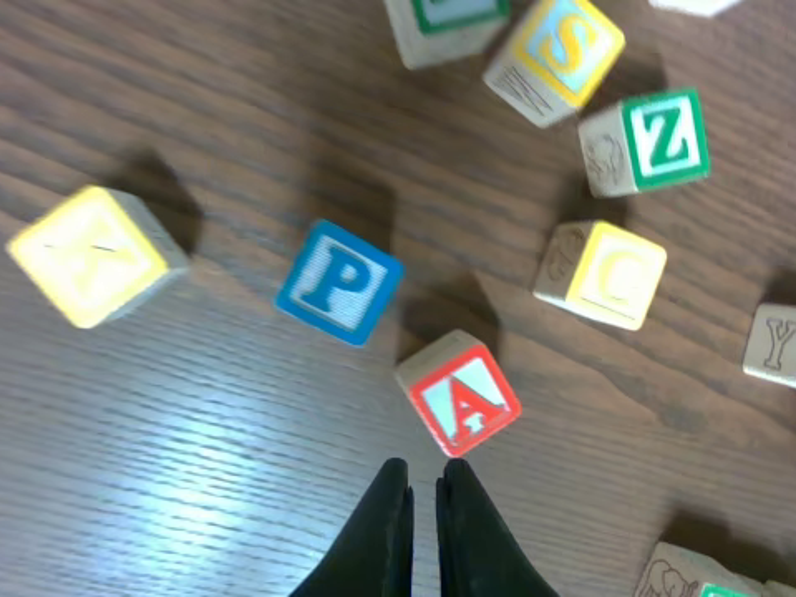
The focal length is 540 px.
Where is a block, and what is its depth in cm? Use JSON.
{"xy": [344, 279], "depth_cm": 16.4}
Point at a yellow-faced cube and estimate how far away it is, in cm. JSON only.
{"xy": [602, 264], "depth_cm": 18.0}
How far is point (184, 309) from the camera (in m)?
0.185
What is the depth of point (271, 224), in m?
0.188
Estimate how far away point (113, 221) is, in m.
0.151
